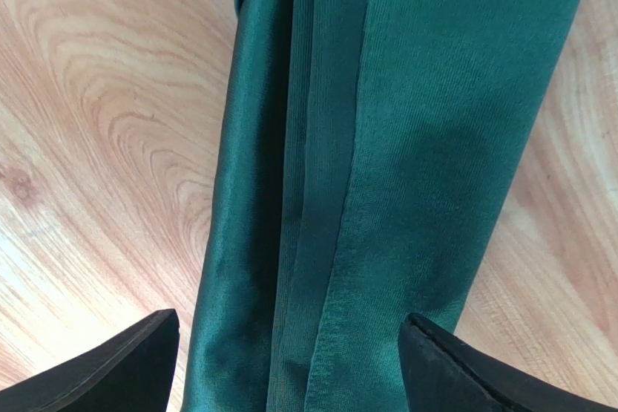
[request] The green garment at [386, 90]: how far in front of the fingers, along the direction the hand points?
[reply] 3.6 cm
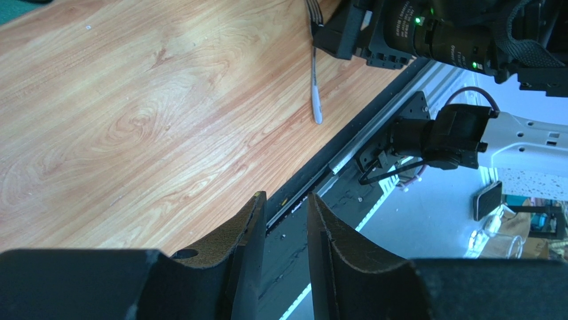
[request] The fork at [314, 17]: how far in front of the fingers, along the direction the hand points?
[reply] 30.2 cm
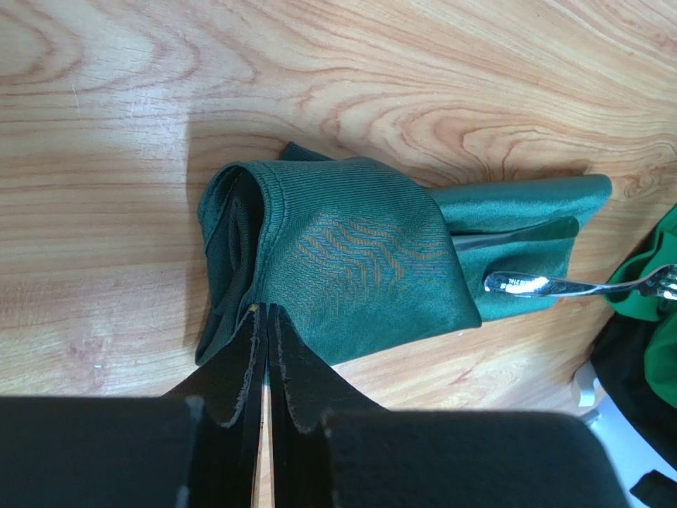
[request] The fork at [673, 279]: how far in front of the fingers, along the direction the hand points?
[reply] 8.9 cm
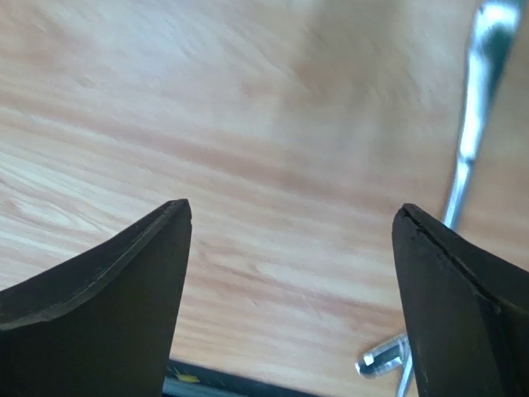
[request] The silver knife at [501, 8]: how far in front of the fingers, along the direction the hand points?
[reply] 7.6 cm
